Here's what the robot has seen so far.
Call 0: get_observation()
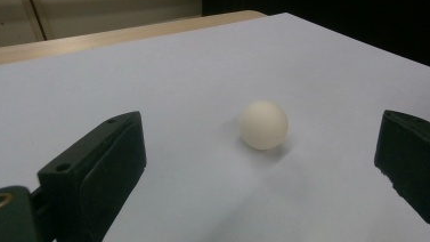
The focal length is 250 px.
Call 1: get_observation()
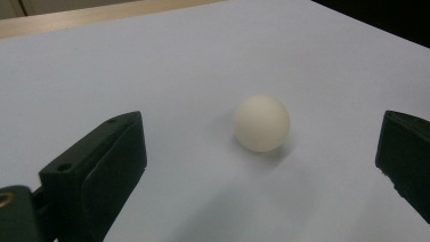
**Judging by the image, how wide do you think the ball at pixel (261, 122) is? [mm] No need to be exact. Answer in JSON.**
{"value_mm": 38}

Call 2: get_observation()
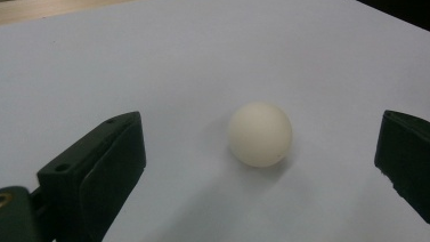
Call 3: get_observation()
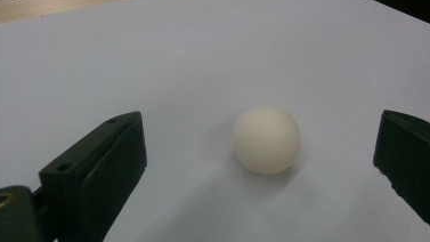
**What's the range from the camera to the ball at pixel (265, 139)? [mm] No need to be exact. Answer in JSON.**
{"value_mm": 129}

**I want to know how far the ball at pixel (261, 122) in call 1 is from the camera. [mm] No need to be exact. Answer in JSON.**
{"value_mm": 158}

